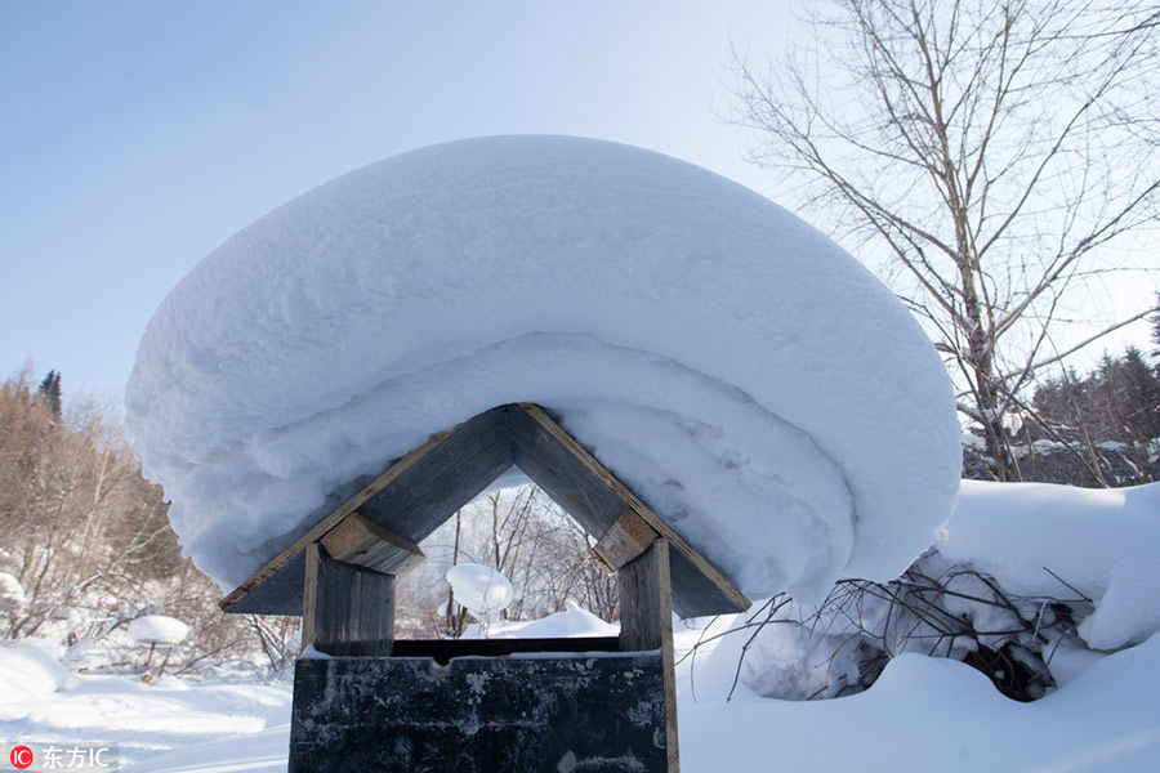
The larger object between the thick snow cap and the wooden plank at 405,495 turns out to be the thick snow cap.
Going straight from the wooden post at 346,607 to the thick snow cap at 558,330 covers 62cm.
